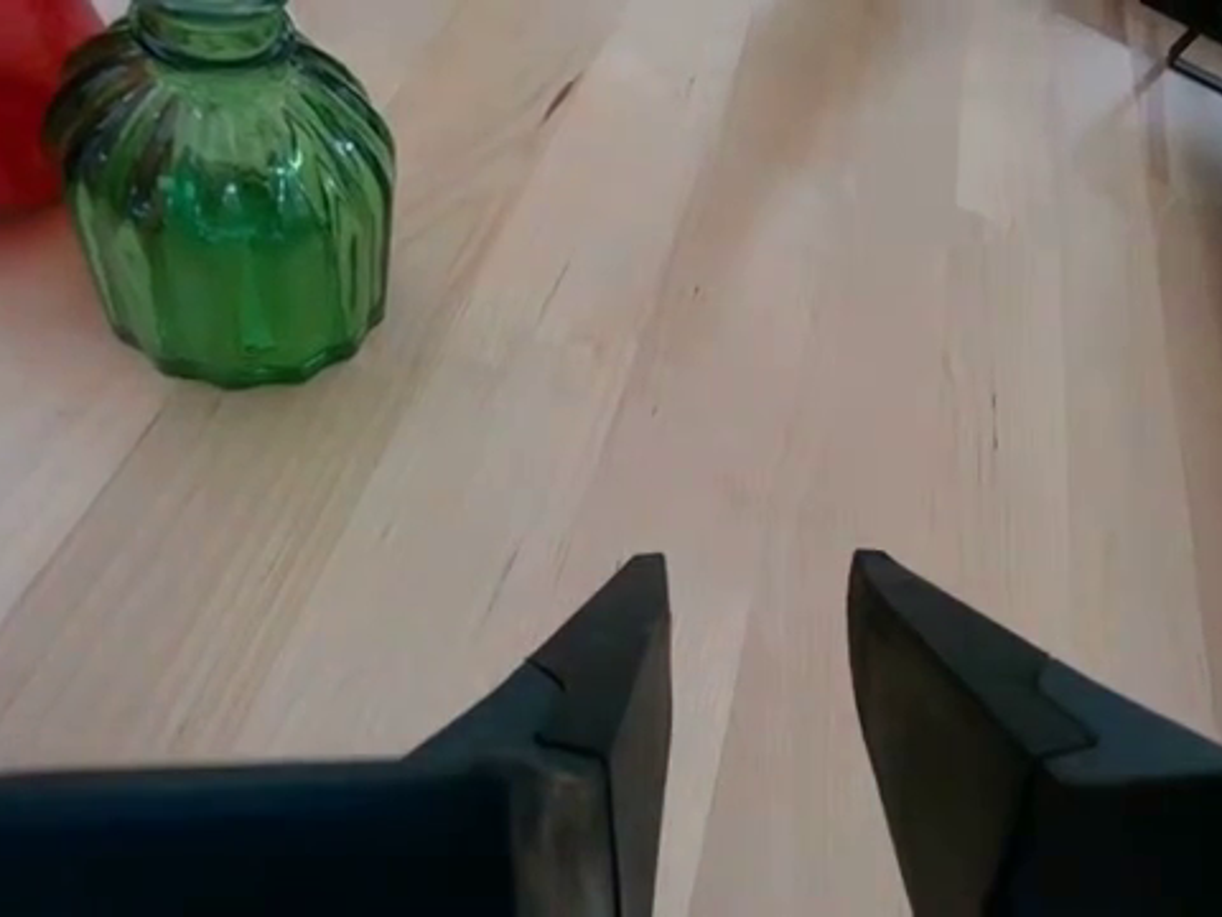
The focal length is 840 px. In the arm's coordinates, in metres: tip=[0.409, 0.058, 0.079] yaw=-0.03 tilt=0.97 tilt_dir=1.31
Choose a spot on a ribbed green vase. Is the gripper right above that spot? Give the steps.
Ribbed green vase: pixel (227, 217)
Where the gripper would land: (602, 751)
Gap right in the picture ≈ -0.088 m
Gap up in the picture ≈ 0.079 m
Picture right, in the arm's axes = (cos(yaw), sin(yaw)) = (cos(-0.03), sin(-0.03)) = (1.000, -0.030)
Picture up, in the arm's axes = (-sin(yaw), cos(yaw)) = (0.030, 1.000)
Move = gap right × picture right + gap up × picture up = -0.088 × (1.000, -0.030) + 0.079 × (0.030, 1.000) = (-0.086, 0.082) m
Target = tip + move = (0.409, 0.058) + (-0.086, 0.082) = (0.323, 0.140) m
Distance to move = √((-0.086)² + 0.082²) = 0.119 m
Lined up (within 0.02 m)? 0.119 ≥ 0.02, so no
